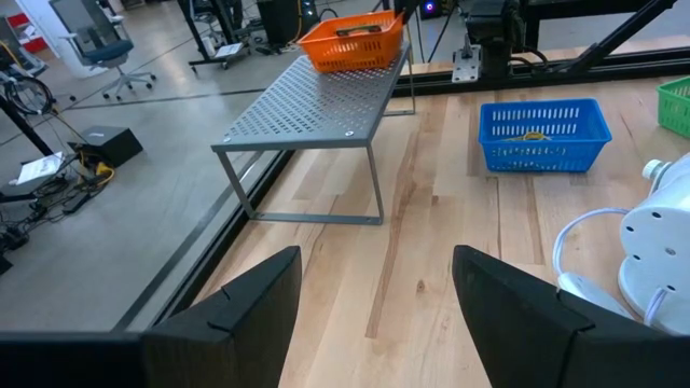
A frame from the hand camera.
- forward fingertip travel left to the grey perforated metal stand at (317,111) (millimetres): 381
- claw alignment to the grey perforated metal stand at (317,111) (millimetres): left by 52, up by 4
